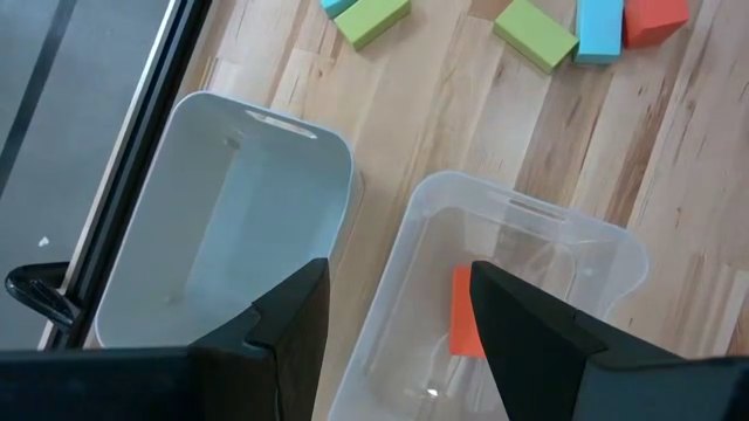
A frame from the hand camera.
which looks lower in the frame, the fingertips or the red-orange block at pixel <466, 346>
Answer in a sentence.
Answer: In the frame, the red-orange block at pixel <466, 346> appears lower than the fingertips.
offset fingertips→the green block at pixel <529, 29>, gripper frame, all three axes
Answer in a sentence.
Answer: The green block at pixel <529, 29> is 11.0 cm to the right, 9.1 cm up and 23.4 cm forward.
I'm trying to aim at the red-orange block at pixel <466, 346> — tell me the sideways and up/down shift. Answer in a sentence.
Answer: I'd say 5.2 cm to the right and 12.2 cm down.
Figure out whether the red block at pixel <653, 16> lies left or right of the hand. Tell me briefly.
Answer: right
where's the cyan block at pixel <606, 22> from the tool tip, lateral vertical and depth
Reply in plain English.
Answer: Roughly 16.6 cm to the right, 9.5 cm up and 22.5 cm forward.
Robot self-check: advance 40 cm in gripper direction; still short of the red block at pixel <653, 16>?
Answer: No
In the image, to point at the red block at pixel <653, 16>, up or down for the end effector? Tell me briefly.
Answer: Up from the camera's view.
